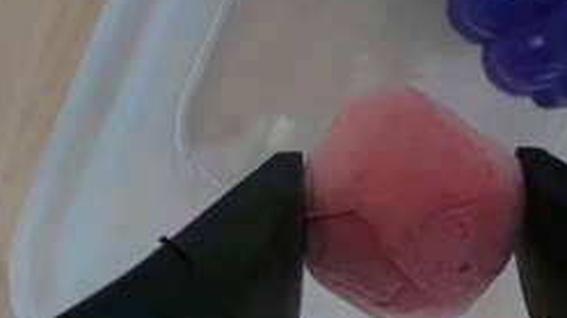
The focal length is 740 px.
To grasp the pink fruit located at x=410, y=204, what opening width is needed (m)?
about 0.029 m
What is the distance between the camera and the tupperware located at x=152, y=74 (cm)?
about 14.9 cm
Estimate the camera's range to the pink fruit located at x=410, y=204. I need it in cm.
about 9.3 cm
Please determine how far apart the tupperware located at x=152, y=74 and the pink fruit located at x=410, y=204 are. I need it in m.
about 0.075 m
